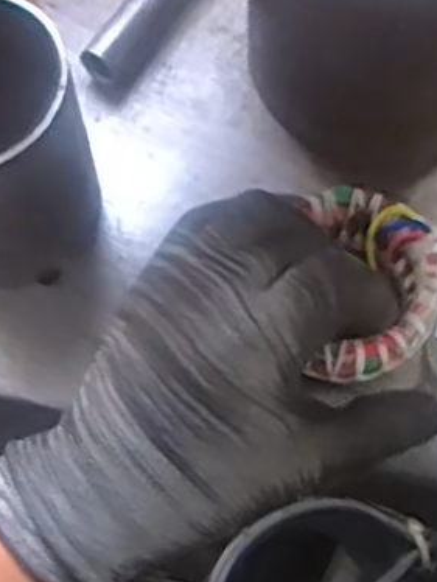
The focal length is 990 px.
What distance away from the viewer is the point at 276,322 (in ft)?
1.047

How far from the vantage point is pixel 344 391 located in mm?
363

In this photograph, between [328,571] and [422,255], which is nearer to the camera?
[422,255]

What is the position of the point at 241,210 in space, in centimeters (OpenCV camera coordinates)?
(0.8, -2.8, 35.9)

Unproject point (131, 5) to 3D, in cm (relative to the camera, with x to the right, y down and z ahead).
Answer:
(-4.1, -13.4, 49.9)

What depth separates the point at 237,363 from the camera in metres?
0.314

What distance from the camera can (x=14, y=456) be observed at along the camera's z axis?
14.00 inches

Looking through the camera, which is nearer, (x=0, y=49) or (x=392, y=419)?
(x=392, y=419)

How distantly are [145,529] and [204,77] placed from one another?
0.248 m

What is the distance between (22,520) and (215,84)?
248mm

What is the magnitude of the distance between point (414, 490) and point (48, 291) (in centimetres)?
18.7

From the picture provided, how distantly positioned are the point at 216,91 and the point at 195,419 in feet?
0.725

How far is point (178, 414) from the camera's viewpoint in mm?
324

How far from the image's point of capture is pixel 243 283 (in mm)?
327

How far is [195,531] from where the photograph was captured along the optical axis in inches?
13.31

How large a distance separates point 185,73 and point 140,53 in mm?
24

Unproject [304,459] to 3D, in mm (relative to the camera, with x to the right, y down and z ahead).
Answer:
(30, 58, 340)

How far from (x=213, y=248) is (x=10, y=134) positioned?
9.5cm

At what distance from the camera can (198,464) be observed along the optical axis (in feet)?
1.069

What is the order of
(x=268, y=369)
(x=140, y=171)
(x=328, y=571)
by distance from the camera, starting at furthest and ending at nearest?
1. (x=328, y=571)
2. (x=140, y=171)
3. (x=268, y=369)

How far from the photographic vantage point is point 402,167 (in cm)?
47.9

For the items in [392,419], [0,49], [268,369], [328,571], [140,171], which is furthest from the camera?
[328,571]

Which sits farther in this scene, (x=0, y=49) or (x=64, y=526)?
(x=0, y=49)
